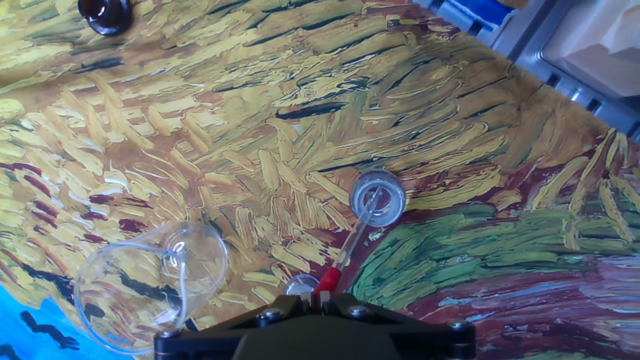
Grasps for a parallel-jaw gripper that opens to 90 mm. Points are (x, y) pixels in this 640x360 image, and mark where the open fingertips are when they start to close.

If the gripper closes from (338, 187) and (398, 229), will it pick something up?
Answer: Yes

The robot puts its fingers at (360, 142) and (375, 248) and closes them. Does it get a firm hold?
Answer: Yes

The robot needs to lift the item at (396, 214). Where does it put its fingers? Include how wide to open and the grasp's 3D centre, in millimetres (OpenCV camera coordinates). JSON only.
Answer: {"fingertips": [[337, 197], [418, 191]], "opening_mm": 66, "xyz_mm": [44, 15, 367]}

